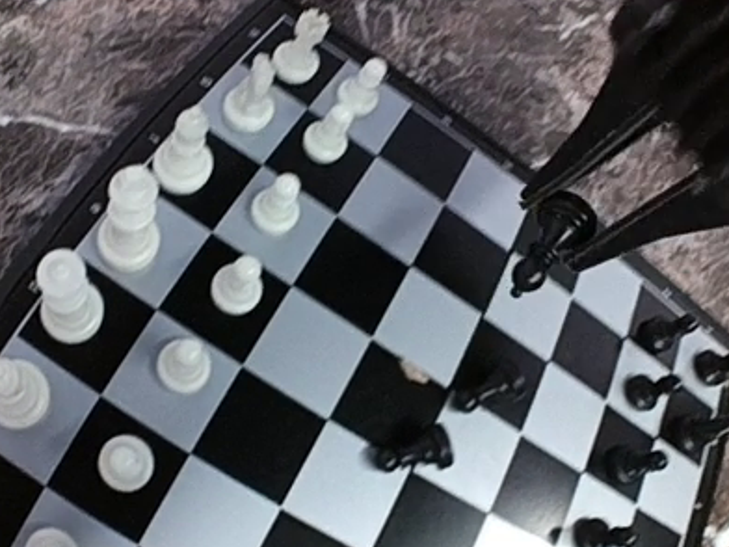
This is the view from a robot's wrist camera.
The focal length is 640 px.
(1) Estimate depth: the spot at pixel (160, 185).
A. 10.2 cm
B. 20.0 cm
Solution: B
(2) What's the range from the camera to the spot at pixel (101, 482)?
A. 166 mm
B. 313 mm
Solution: A
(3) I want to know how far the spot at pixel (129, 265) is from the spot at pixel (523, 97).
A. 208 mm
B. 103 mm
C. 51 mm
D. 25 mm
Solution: A
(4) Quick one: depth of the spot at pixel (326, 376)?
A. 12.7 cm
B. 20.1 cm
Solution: B
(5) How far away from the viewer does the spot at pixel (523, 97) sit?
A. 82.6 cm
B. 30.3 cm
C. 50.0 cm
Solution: B
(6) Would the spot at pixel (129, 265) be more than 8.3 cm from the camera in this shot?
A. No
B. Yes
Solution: B
